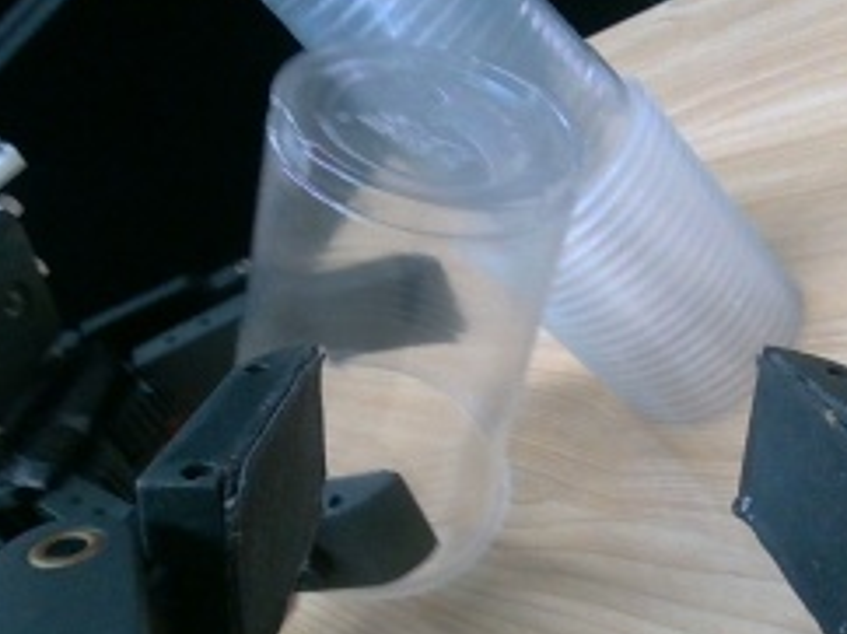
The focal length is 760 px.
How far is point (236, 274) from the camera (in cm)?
21.1
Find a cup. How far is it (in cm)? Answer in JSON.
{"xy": [421, 148], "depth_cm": 11.8}
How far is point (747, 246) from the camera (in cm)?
22.8
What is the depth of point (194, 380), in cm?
19.8
